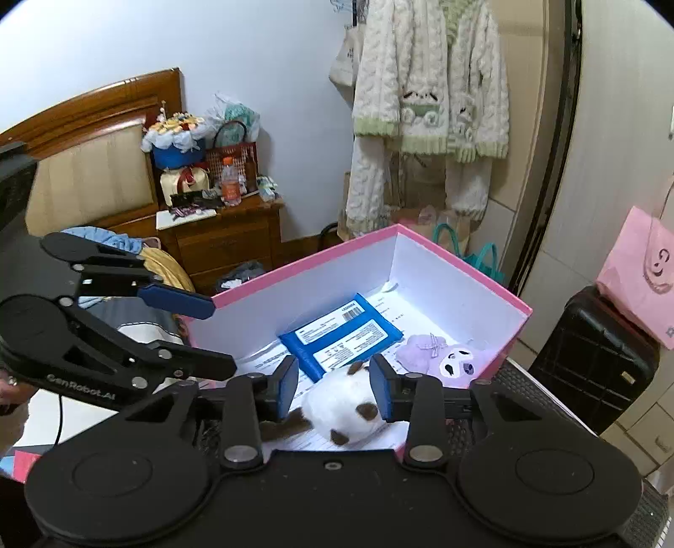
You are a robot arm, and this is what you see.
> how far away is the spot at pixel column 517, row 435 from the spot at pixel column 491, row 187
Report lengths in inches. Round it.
50
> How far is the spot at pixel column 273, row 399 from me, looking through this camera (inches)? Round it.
4
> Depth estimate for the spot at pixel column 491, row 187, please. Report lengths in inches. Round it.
43
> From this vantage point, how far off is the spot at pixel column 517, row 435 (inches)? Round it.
2
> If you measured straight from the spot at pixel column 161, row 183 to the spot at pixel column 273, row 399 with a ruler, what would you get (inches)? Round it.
48
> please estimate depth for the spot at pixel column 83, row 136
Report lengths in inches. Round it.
32
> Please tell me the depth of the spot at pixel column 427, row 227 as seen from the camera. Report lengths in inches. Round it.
42
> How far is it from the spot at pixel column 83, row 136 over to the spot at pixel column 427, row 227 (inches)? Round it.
54
